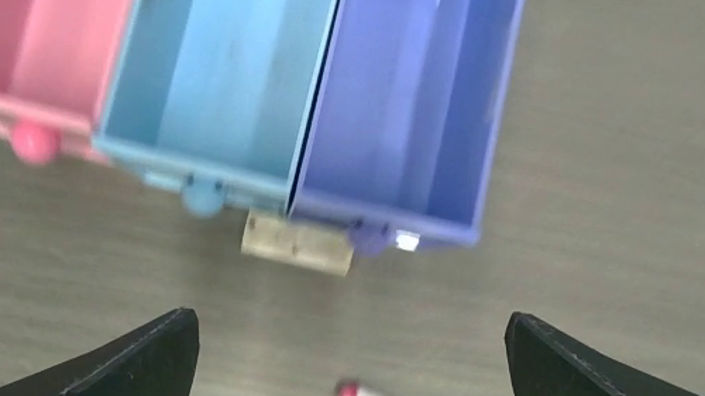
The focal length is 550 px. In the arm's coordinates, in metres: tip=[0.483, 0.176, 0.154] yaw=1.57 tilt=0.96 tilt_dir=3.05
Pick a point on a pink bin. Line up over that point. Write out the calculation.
Pink bin: pixel (20, 3)
Spot straight below the gripper: (319, 313)
Gap right in the picture: about -0.146 m
Gap up in the picture: about 0.146 m
Picture right, in the arm's axes = (cos(yaw), sin(yaw)) = (cos(1.57), sin(1.57)) = (0.001, 1.000)
Picture up, in the arm's axes = (-sin(yaw), cos(yaw)) = (-1.000, 0.001)
Move = gap right * picture right + gap up * picture up = -0.146 * (0.001, 1.000) + 0.146 * (-1.000, 0.001) = (-0.146, -0.146) m
Target = tip + move = (0.483, 0.176) + (-0.146, -0.146) = (0.337, 0.030) m
Distance to move = sqrt((-0.146)^2 + (-0.146)^2) = 0.206 m
Already lined up (within 0.02 m)? 0.206 >= 0.02, so no
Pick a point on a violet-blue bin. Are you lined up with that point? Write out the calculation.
Violet-blue bin: pixel (405, 124)
Spot straight below the gripper: (319, 313)
Gap right in the picture: about 0.044 m
Gap up in the picture: about 0.099 m
Picture right, in the arm's axes = (cos(yaw), sin(yaw)) = (cos(1.57), sin(1.57)) = (0.001, 1.000)
Picture up, in the arm's axes = (-sin(yaw), cos(yaw)) = (-1.000, 0.001)
Move = gap right * picture right + gap up * picture up = 0.044 * (0.001, 1.000) + 0.099 * (-1.000, 0.001) = (-0.099, 0.044) m
Target = tip + move = (0.483, 0.176) + (-0.099, 0.044) = (0.384, 0.220) m
Distance to move = sqrt((-0.099)^2 + 0.044^2) = 0.108 m
Lined up (within 0.02 m)? 0.108 >= 0.02, so no
